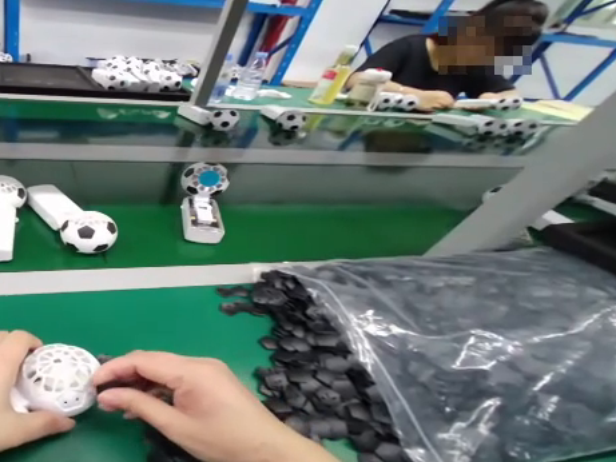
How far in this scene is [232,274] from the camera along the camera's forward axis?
48.1 centimetres

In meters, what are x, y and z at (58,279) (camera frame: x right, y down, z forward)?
(-0.234, 0.065, 0.380)

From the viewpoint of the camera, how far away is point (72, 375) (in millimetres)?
245

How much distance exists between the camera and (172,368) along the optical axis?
239 mm

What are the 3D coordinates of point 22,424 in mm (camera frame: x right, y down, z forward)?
(-148, 150, 196)

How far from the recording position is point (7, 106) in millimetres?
2540

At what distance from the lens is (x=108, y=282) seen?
1.331 ft

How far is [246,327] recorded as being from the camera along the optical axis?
429 mm

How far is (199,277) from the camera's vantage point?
18.24 inches

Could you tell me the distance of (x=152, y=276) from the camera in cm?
43.7

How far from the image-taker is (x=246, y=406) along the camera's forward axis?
0.800 ft
